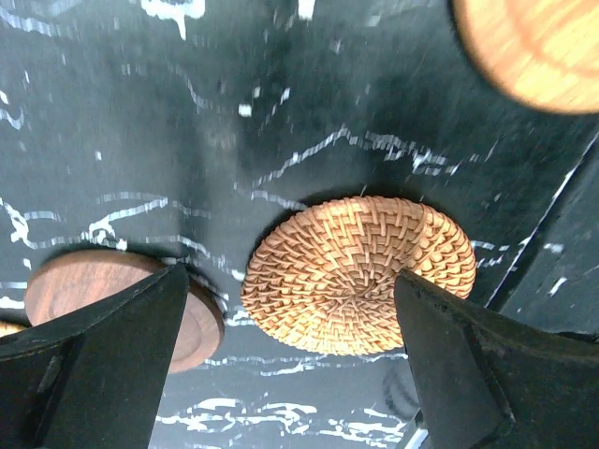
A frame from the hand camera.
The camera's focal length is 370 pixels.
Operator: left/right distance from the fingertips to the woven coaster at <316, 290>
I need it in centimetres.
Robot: right by 1.2
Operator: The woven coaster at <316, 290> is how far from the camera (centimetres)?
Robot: 15.0
